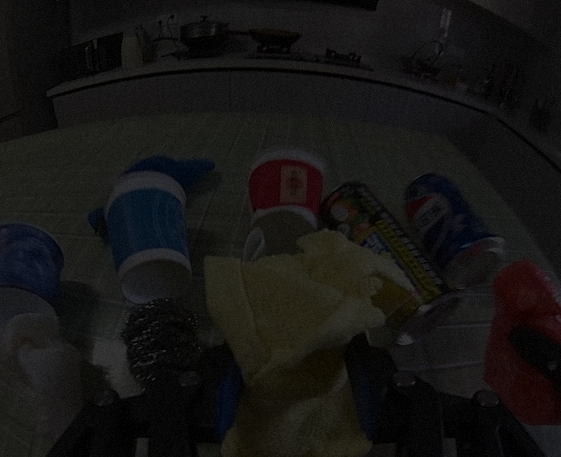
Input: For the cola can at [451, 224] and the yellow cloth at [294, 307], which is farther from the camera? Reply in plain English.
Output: The cola can, I'd say.
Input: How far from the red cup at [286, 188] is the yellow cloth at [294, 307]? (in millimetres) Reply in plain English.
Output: My estimate is 137 mm.
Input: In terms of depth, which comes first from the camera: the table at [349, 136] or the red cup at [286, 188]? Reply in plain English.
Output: It's the red cup.
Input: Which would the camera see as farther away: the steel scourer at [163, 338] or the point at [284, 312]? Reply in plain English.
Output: I think the steel scourer at [163, 338].
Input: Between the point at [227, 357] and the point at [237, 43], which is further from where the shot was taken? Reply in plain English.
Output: It would be the point at [237, 43].
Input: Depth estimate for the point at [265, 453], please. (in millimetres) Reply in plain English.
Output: Roughly 83 mm from the viewpoint.
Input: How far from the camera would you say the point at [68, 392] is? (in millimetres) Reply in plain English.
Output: It's roughly 109 mm from the lens.
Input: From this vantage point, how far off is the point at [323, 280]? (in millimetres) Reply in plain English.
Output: I'd say 115 mm.
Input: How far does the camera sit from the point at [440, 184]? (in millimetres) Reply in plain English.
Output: It's roughly 240 mm from the lens.
